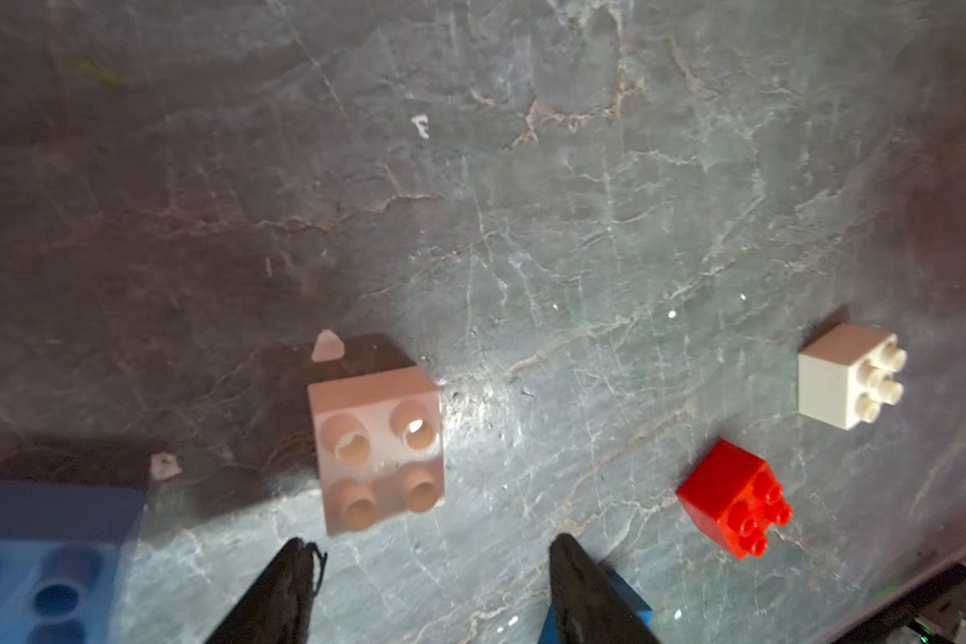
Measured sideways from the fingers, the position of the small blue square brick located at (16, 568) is 8.1 centimetres left.
